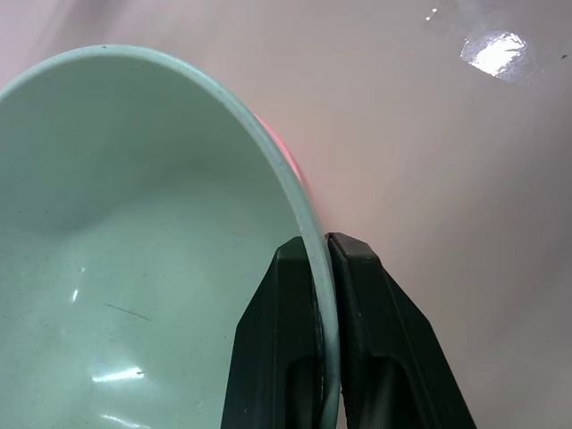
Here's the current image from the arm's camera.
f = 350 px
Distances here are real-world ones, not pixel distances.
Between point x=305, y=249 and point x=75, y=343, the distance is 11.5 cm.
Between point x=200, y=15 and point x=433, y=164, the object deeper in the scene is point x=200, y=15.
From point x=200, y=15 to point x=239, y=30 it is 3.9 cm.
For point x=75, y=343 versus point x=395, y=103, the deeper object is point x=395, y=103.
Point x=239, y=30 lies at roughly 22.9 cm from the camera.
